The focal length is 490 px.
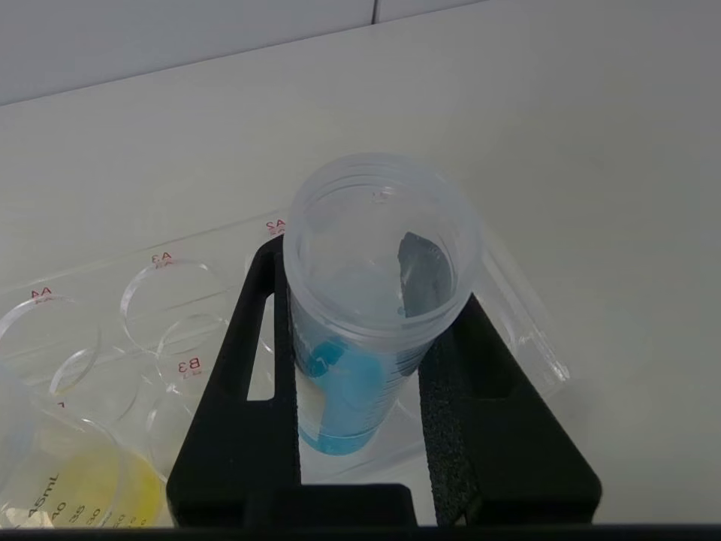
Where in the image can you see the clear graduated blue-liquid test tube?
(372, 300)

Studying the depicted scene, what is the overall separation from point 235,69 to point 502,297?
216mm

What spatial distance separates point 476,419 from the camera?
0.252 feet

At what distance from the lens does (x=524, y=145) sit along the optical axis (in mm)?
296

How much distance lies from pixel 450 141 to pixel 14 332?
0.249 metres

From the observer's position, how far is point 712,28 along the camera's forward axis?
1.243ft

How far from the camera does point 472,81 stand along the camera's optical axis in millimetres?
321

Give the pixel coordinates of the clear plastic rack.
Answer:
[164, 300]

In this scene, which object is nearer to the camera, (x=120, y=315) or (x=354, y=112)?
(x=120, y=315)

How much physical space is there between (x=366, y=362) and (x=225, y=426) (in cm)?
3.3

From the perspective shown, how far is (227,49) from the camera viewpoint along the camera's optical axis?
0.307m

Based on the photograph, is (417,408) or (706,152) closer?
(417,408)

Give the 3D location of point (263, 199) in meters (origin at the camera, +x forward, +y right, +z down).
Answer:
(0.256, -0.052, -0.038)

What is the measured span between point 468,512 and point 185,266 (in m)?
0.192

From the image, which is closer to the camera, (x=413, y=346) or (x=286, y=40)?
(x=413, y=346)

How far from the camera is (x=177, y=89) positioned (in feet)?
0.956

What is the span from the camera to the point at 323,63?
316 millimetres

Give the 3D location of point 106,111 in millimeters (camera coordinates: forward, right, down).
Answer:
(276, -153, -96)

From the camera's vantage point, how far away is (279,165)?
10.56 inches
